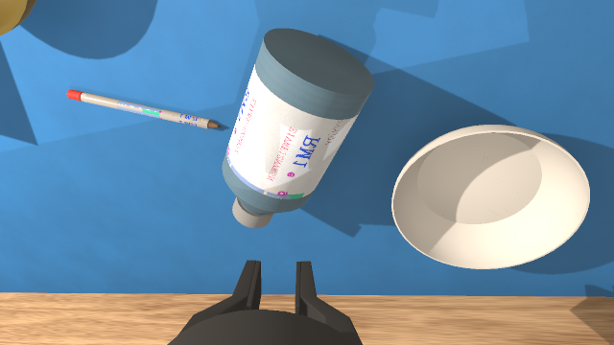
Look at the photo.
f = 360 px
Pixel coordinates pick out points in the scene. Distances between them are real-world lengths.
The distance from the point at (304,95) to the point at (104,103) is 185 millimeters.
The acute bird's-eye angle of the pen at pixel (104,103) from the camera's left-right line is 6 degrees.
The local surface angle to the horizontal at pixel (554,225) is 65 degrees.
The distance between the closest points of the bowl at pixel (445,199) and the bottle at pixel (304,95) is 41 millimeters.
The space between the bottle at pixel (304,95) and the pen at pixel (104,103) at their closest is 24 millimeters.
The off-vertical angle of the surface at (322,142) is 50 degrees.
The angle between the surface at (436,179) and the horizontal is 0 degrees.
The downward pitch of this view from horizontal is 52 degrees.
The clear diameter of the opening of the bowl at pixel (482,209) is 106 millimeters.
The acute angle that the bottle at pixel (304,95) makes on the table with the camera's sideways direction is 67 degrees.
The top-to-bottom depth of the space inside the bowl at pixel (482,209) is 27 millimeters.
